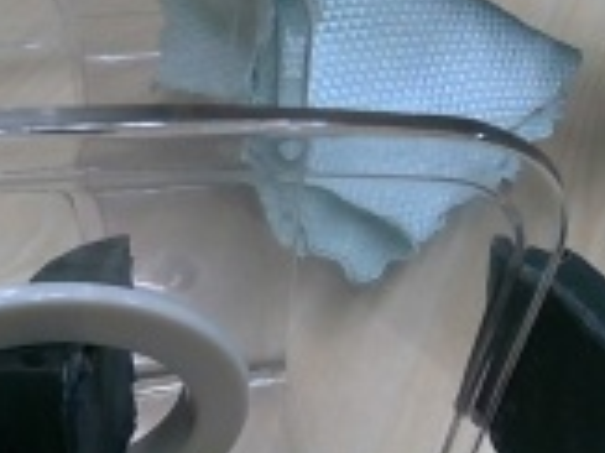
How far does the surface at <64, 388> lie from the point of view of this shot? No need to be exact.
7 cm.
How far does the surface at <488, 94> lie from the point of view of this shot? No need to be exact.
23 cm.
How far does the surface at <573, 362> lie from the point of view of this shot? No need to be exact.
8 cm.
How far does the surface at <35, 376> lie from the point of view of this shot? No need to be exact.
7 cm.
